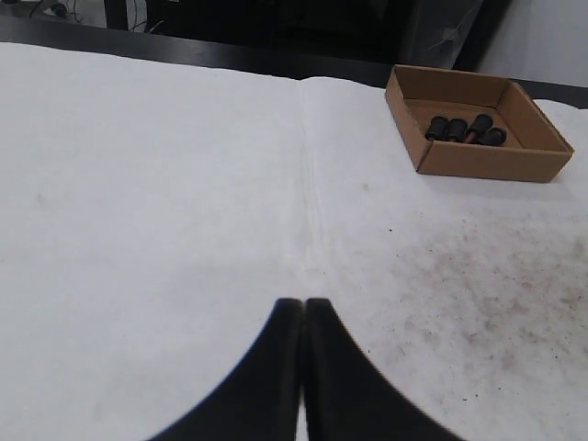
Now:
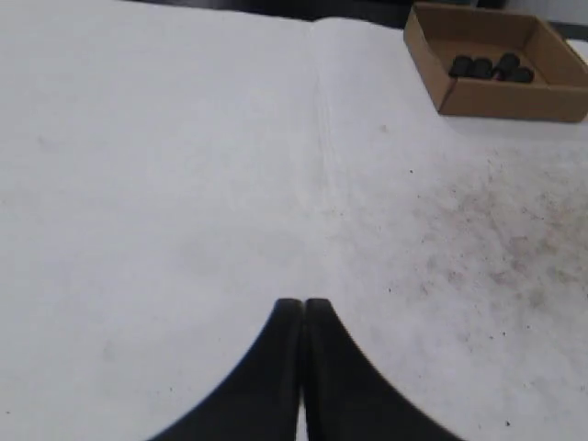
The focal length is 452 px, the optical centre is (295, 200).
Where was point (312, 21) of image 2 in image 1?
[300, 80]
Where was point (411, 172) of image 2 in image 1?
[390, 230]
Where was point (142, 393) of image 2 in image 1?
out of view
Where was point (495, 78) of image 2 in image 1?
[469, 139]
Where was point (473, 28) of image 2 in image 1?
[450, 89]
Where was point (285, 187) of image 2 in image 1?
[270, 246]
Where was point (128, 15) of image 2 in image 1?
[124, 71]
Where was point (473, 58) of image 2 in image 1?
[449, 119]
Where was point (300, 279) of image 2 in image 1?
hidden
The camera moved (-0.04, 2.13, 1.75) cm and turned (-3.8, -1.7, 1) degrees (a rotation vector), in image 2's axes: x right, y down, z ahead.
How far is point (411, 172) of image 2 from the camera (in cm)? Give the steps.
Same point in image 1: (390, 230)
Lens distortion: small
With the camera's turn undone = (390, 230) rotated by (3.8, 1.7, -1) degrees = (404, 198)
Disparity in y = 198 - 172 = 26 px
Pixels from centre = 198 - 200 = -2 px
Depth = (focal length × move down - pixels from centre × move ahead) / disparity = (452 × 2.13 - (-2) × 1.75) / 26 = (962.76 - (-3.5)) / 26 = 966.26 / 26 = 37.2 cm
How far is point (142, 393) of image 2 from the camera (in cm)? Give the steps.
Same point in image 1: out of view, so can't triangulate
Depth by eye ≈ 22.3 cm
